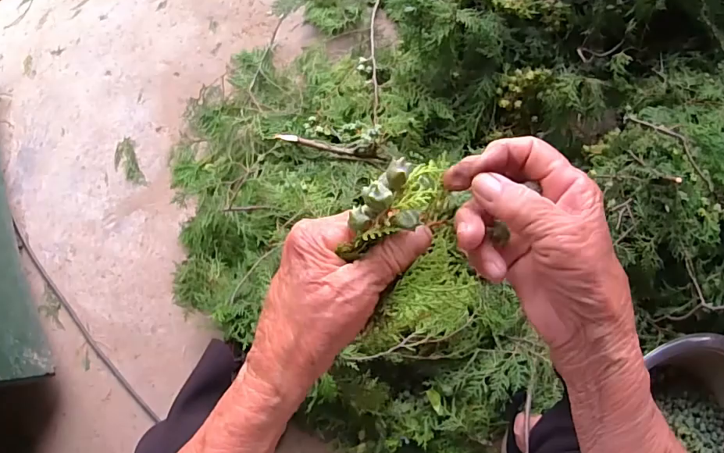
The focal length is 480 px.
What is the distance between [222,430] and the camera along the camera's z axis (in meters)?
0.238

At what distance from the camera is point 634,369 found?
22.0 centimetres

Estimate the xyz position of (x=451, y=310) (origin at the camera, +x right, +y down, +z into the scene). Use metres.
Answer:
(0.121, 0.110, 0.629)

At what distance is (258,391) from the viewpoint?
241 mm

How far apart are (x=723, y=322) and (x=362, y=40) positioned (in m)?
0.776

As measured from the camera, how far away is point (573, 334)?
0.234 metres

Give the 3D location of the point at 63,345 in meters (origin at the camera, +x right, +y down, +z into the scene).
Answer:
(-0.550, 0.210, 0.744)

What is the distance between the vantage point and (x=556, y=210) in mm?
227

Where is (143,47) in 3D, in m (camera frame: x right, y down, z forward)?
(-0.435, -0.376, 0.861)

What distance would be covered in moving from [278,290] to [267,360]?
0.038 meters

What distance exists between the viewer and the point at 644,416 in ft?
0.717

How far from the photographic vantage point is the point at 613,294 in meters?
0.218

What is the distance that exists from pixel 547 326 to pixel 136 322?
71.0 cm

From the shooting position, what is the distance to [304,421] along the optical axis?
68.3 cm

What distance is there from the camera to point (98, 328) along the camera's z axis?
0.751 m

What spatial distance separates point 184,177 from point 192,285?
19.4 cm

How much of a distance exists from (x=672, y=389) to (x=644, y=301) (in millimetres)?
191

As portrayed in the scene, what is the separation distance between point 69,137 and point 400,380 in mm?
782
